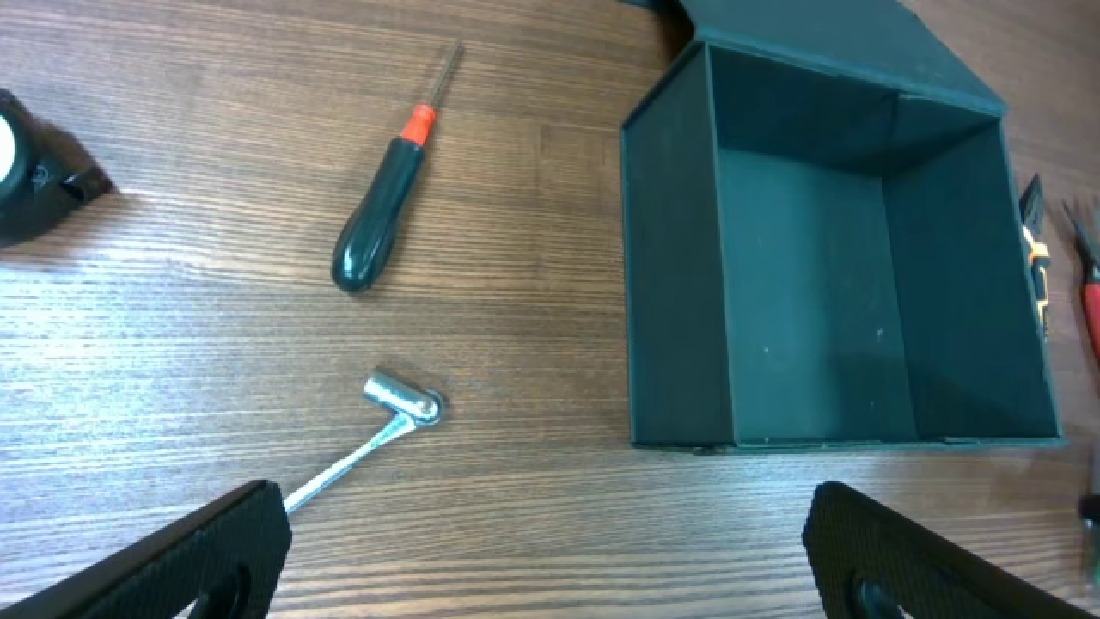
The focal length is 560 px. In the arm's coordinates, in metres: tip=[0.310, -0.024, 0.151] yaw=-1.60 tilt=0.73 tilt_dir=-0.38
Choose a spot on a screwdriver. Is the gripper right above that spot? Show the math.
Screwdriver: pixel (365, 246)
Going straight down, the gripper lands at: (436, 463)
Gap right in the picture: about -0.038 m
Gap up in the picture: about 0.090 m
Picture right, in the arm's axes = (cos(yaw), sin(yaw)) = (cos(-1.60), sin(-1.60)) = (-0.029, -1.000)
Picture up, in the arm's axes = (-sin(yaw), cos(yaw)) = (1.000, -0.029)
Move = gap right * picture right + gap up * picture up = -0.038 * (-0.029, -1.000) + 0.090 * (1.000, -0.029) = (0.091, 0.035) m
Target = tip + move = (0.310, -0.024) + (0.091, 0.035) = (0.401, 0.011) m
Length of the move = sqrt(0.091^2 + 0.035^2) = 0.097 m
Lined up (within 0.02 m)? 0.097 >= 0.02, so no
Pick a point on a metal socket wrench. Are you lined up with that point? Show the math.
Metal socket wrench: pixel (415, 404)
Going straight down, the gripper lands at: (436, 463)
Gap right in the picture: about -0.012 m
Gap up in the picture: about 0.025 m
Picture right, in the arm's axes = (cos(yaw), sin(yaw)) = (cos(-1.60), sin(-1.60)) = (-0.029, -1.000)
Picture up, in the arm's axes = (-sin(yaw), cos(yaw)) = (1.000, -0.029)
Move = gap right * picture right + gap up * picture up = -0.012 * (-0.029, -1.000) + 0.025 * (1.000, -0.029) = (0.025, 0.011) m
Target = tip + move = (0.310, -0.024) + (0.025, 0.011) = (0.335, -0.013) m
Length of the move = sqrt(0.025^2 + 0.011^2) = 0.027 m
Lined up (within 0.02 m)? 0.027 >= 0.02, so no
